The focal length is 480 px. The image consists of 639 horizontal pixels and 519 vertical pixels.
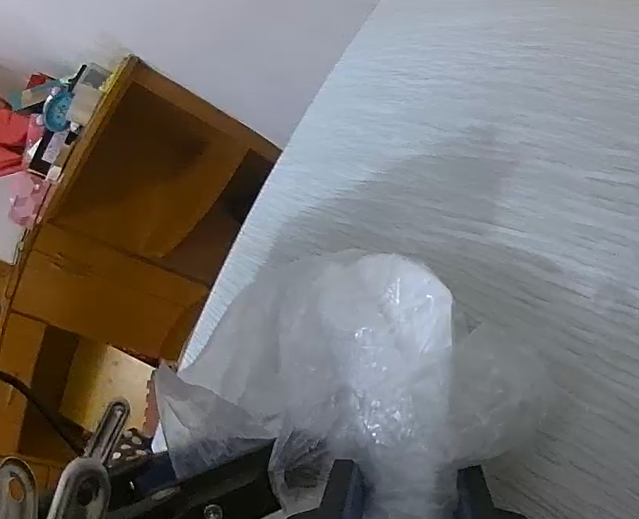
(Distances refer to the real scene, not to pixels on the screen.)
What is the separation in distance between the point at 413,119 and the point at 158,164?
51.39 inches

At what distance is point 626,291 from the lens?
107 mm

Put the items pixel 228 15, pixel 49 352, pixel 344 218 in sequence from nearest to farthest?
pixel 344 218 → pixel 228 15 → pixel 49 352

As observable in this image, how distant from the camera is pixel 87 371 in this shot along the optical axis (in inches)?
80.12

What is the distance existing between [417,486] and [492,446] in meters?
0.021

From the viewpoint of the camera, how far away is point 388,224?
7.26 inches

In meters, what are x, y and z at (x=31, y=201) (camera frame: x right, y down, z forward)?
(-0.911, -0.219, 1.331)

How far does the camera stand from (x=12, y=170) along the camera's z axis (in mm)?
1457

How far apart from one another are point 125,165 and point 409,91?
1.289m

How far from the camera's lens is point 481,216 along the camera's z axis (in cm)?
15.3

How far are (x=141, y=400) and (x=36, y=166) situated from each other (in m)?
1.254

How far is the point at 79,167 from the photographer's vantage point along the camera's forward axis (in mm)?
1021

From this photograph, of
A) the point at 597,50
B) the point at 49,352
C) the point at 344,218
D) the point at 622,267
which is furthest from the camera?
the point at 49,352

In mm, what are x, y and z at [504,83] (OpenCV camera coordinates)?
(67, -70, 168)

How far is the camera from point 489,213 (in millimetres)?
151

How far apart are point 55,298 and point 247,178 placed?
0.820 m

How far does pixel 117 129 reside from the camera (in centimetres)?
124.3

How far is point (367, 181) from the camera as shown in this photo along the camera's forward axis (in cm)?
20.5

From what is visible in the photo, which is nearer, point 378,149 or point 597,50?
point 597,50

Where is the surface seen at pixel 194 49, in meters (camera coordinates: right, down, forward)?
(-0.224, -0.365, 0.765)

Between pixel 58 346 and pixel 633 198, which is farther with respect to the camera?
pixel 58 346

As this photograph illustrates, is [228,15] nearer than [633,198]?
No

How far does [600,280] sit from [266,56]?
0.649m
